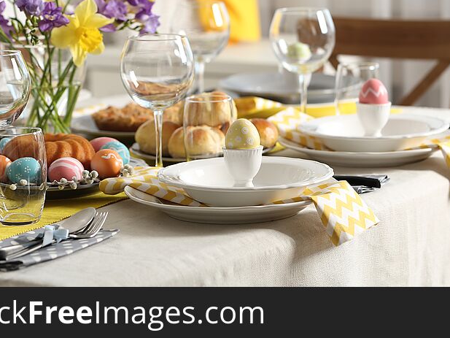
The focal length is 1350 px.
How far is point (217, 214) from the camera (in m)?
1.677
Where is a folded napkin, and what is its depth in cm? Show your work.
Location: (324, 199)
Endpoints: (103, 179), (376, 217)
Size in the image = sqrt((376 - 103)**2 + (217 - 179)**2) = 276 px
Actual size ~ 35.0 cm
Depth = focal length * actual size / size in the image = 1350 * 35.0 / 276 = 171.2 cm
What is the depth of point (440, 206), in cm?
196.3
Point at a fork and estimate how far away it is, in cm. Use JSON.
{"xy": [76, 235], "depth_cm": 163.3}
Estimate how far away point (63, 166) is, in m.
1.822
